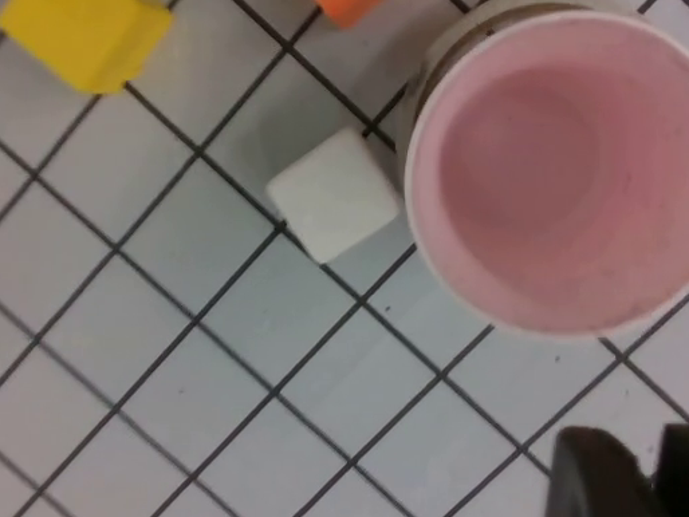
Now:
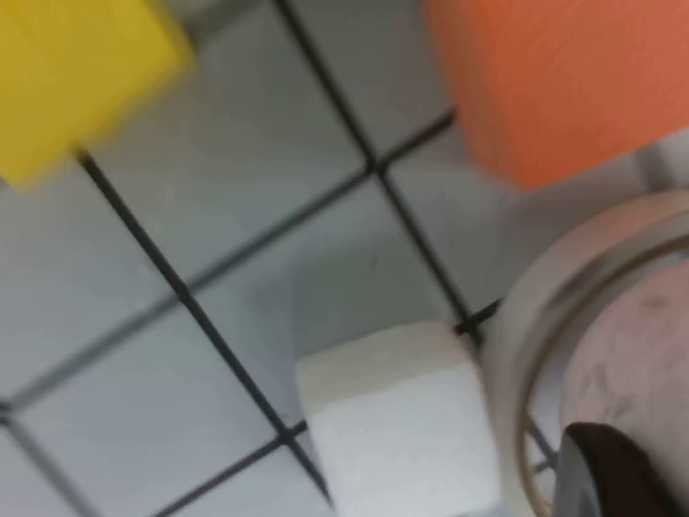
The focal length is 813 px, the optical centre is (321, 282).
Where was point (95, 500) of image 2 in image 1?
[184, 291]
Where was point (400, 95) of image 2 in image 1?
[288, 1]
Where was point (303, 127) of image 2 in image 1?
[240, 35]
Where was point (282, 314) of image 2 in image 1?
[258, 151]
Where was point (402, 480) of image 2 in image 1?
[330, 214]
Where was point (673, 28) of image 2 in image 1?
out of view
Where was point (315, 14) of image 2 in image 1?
out of view
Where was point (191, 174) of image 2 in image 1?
[186, 80]
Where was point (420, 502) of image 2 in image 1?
[345, 227]
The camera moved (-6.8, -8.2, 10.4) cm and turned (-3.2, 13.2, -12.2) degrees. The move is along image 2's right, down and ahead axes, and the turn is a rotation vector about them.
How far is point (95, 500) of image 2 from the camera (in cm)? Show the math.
Match in image 1: (184, 291)
Lens distortion: small
Without the rotation = (184, 291) rotated by (3.2, -13.2, 12.2) degrees = (-13, 193)
Disparity in y = 193 − 500 = -307 px
Pixels from centre = 193 − 282 = -89 px
Depth = (focal length × move down − pixels from centre × move ahead) ÷ disparity = (813 × (-8.2) − (-89) × 10.4) ÷ (-307) = (-6666.6 − (-925.6)) ÷ (-307) = -5741 ÷ (-307) = 18.7 cm
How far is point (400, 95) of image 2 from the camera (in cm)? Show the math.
Match in image 1: (288, 1)
Lens distortion: small
Without the rotation = (288, 1) rotated by (3.2, -13.2, 12.2) degrees = (163, -81)
Disparity in x = 163 − 400 = -237 px
Pixels from centre = 163 − 321 = -158 px
Depth = (focal length × move right − pixels from centre × move ahead) ÷ disparity = (813 × (-6.8) − (-158) × 10.4) ÷ (-237) = (-5528.4 − (-1643.2)) ÷ (-237) = -3885.2 ÷ (-237) = 16.4 cm
